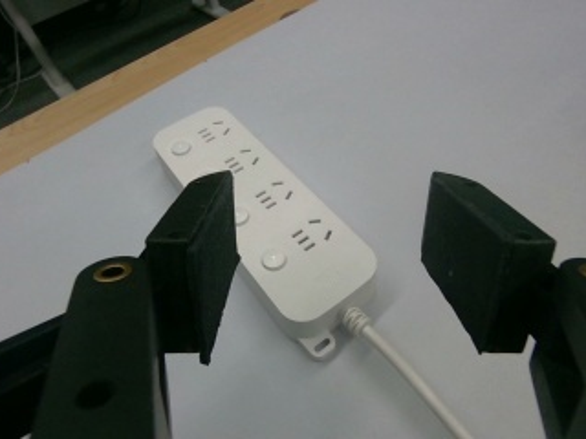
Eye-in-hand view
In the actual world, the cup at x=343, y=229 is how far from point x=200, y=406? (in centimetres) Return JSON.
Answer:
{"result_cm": null}
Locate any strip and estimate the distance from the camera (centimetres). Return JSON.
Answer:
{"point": [268, 229], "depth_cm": 25.6}
